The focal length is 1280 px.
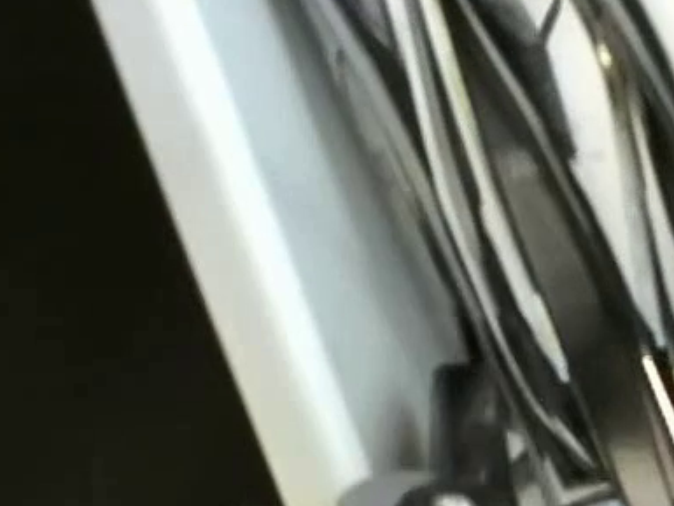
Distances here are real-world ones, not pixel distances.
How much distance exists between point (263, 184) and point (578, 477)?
0.063 m

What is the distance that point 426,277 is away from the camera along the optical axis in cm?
17.1

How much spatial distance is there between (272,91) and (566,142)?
3.8cm

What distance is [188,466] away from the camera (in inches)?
7.53

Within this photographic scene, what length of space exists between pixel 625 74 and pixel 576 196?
1.6cm

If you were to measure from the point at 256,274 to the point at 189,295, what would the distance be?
2.00 inches

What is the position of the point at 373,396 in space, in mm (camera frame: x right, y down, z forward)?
(4, 17, 148)

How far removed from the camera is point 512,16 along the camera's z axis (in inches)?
6.27

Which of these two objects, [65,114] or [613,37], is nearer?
[613,37]

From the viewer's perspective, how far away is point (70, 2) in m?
0.180

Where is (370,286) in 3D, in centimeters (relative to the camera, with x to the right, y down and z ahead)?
(0.4, 0.4, 15.9)

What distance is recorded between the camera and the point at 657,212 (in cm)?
16.1

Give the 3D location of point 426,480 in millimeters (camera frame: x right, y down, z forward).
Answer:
(9, 24, 133)

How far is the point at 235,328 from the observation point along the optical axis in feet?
0.456

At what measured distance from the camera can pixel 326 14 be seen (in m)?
0.163

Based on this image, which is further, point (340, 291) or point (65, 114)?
point (65, 114)

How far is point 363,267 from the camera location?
0.519 ft

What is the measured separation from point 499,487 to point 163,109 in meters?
0.053

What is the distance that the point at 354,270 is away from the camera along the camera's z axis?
0.156 metres
